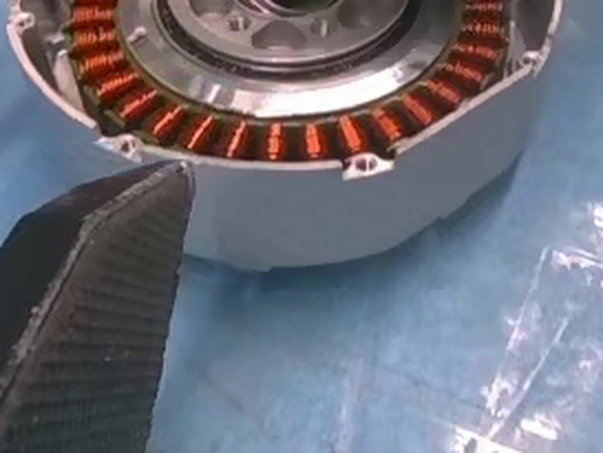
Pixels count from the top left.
Prompt: What's the camera depth reading for the spot at pixel (314, 246)?
Response: The camera is separated from the spot at pixel (314, 246) by 5.6 inches.

Prompt: Where along the depth axis is the spot at pixel (127, 443), counting from the camera?
Response: The distance between the lens and the spot at pixel (127, 443) is 3.5 inches.

Prompt: What's the camera's distance to the spot at pixel (80, 93)?
Response: Judging by eye, the spot at pixel (80, 93) is 5.9 inches from the camera.

Prompt: Depth reading at the spot at pixel (529, 427)?
Response: The photo places the spot at pixel (529, 427) at a depth of 5.8 inches.

Prompt: Can you tell how far the spot at pixel (65, 418) is from the camera?
Response: The spot at pixel (65, 418) appears at a camera distance of 2.9 inches.

Prompt: What is the depth value of the spot at pixel (45, 27)?
Response: In camera coordinates, the spot at pixel (45, 27) has a depth of 6.0 inches.

